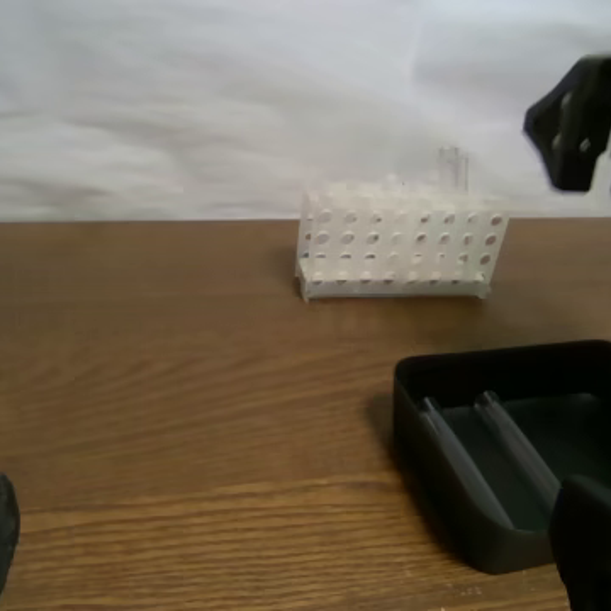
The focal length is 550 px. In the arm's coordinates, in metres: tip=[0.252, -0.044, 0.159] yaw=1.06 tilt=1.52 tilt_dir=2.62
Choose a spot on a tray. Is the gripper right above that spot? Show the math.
Tray: pixel (462, 501)
Going straight down, the gripper lands: below the image
Gap right in the image ~ 0.093 m
Gap up in the image ~ 0.128 m
Image right, in the arm's axes = (cos(yaw), sin(yaw)) = (cos(1.06), sin(1.06)) = (0.489, 0.872)
Image up, in the arm's axes = (-sin(yaw), cos(yaw)) = (-0.872, 0.489)
Move = gap right * image right + gap up * image up = 0.093 * (0.489, 0.872) + 0.128 * (-0.872, 0.489) = (-0.066, 0.144) m
New position = tip + move = (0.252, -0.044) + (-0.066, 0.144) = (0.186, 0.100) m
Length of the move = sqrt((-0.066)**2 + 0.144**2) = 0.158 m
Lined up (within 0.02 m)? 0.158 >= 0.02, so no
